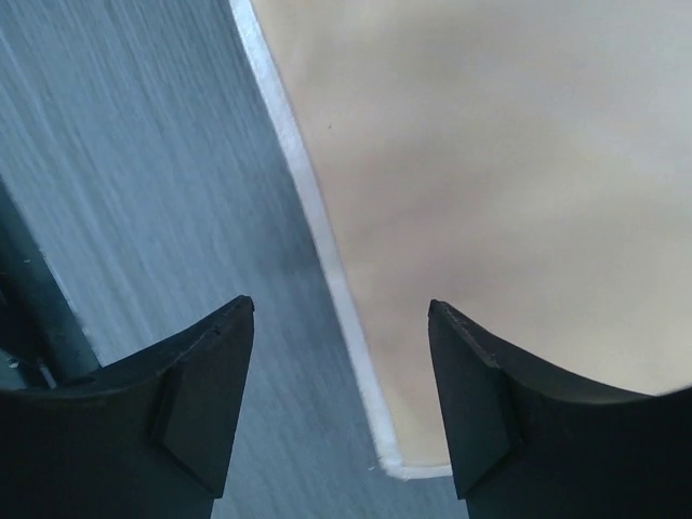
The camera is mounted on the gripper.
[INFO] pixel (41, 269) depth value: 19.6 centimetres
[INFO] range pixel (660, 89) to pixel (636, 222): 5.2 centimetres
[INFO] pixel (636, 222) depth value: 17.6 centimetres
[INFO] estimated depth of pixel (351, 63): 16.2 centimetres
